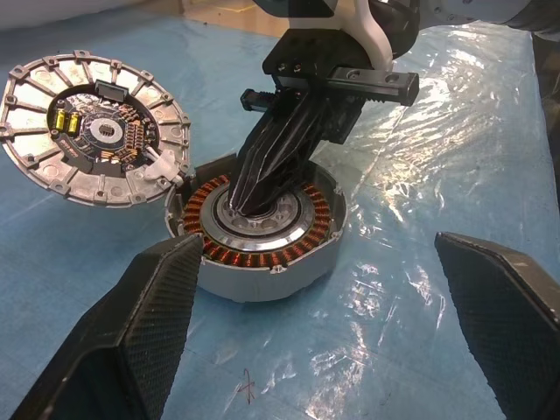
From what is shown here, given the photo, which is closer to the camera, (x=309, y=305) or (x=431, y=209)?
(x=309, y=305)

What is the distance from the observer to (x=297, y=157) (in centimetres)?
17.6

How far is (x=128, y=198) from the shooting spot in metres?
0.170

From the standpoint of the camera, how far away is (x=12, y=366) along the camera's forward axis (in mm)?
148

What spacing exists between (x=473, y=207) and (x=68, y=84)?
0.257 meters

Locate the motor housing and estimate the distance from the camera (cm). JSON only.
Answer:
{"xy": [262, 241], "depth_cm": 16.4}

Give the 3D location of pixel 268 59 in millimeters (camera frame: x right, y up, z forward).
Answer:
(-7, 81, 179)

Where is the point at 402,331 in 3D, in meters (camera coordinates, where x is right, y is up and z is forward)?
(0.058, -0.055, 0.163)

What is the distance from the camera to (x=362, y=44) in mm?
174

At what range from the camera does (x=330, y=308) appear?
171 mm

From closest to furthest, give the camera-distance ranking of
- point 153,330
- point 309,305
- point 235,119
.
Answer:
1. point 153,330
2. point 309,305
3. point 235,119

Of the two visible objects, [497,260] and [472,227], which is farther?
[472,227]

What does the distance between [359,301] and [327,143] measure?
15.8 cm

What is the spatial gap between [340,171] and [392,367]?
0.491ft

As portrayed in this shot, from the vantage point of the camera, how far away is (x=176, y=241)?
0.298 ft

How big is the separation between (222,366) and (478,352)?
10.3 cm

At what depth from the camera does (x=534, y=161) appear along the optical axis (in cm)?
28.4

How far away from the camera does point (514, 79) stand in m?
0.431
